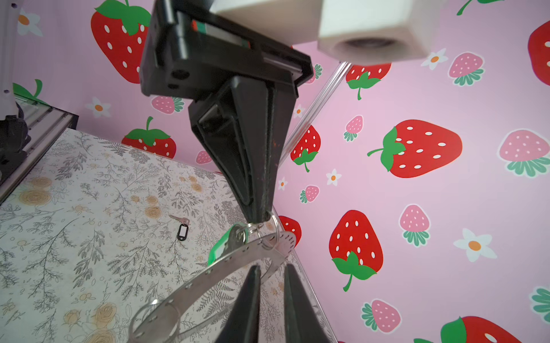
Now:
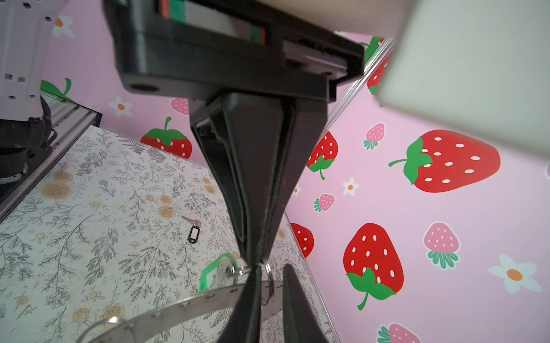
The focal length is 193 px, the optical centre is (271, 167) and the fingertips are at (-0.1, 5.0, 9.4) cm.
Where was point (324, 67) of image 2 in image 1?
[287, 69]
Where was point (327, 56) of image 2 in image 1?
[288, 61]
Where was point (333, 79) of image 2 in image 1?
[294, 79]
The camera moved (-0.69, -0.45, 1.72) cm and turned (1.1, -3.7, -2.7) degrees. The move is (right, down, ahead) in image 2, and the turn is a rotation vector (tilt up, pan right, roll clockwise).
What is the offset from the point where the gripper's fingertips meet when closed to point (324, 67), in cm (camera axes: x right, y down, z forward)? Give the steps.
Same point in image 1: (287, 69)
Lens distortion: small
With the camera's turn undone = (287, 69) rotated by (-1.1, 3.7, 2.7) degrees = (304, 74)
Parallax in x = 304 - 324 = -20 px
Pixels from centre = 304 - 271 = 33 px
Depth = (focal length * move right - pixels from centre * move ahead) / parallax = (193 * (-0.69) - 33 * 1.72) / (-20) = (-133.17 - 56.76) / (-20) = -189.93 / (-20) = 9.5 cm
Right of the camera: about 2.6 cm
Down from the camera: about -4.6 cm
Offset = (right, down, depth) - fingertips = (2.6, -4.6, 9.5) - (-0.1, 5.0, 9.4) = (2.7, -9.6, 0.1) cm
If I closed now, would that point be between the fingertips? no
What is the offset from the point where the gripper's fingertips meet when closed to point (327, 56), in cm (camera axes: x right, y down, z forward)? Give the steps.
Same point in image 1: (288, 61)
Lens distortion: small
With the camera's turn undone = (288, 61) rotated by (-1.1, 3.7, 2.7) degrees = (305, 66)
Parallax in x = 305 - 327 = -22 px
Pixels from centre = 305 - 271 = 34 px
Depth = (focal length * move right - pixels from centre * move ahead) / parallax = (193 * (-0.69) - 34 * 1.72) / (-22) = (-133.17 - 58.48) / (-22) = -191.65 / (-22) = 8.7 cm
Right of the camera: about 2.5 cm
Down from the camera: about -4.7 cm
Offset = (right, down, depth) - fingertips = (2.5, -4.7, 8.7) - (-0.1, 5.0, 9.4) = (2.6, -9.7, -0.7) cm
If I closed now, would that point be between the fingertips? no
